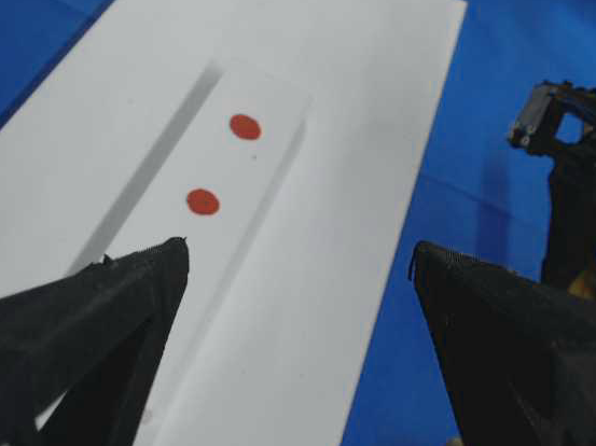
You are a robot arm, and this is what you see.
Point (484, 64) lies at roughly 544 millimeters from the camera.
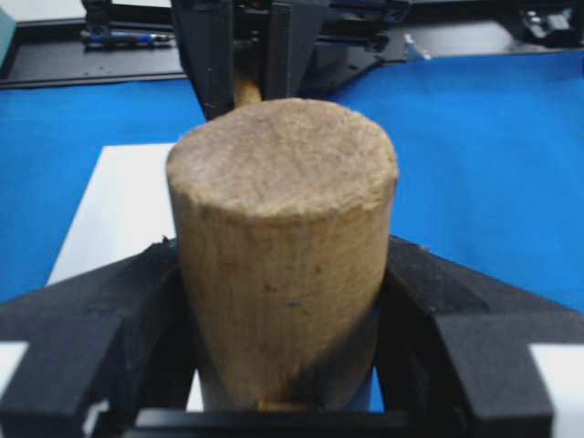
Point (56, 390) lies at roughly 88 millimeters from the camera.
